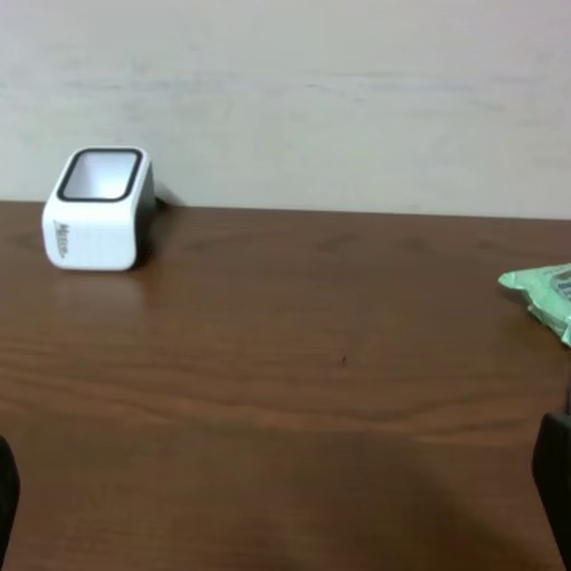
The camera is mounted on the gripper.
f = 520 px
Looking down the gripper's axis, the fingertips are behind the mint-green soft pack by 30.0 cm.
For the fingers to line up with the mint-green soft pack, the hand should shift 23.6 cm right.
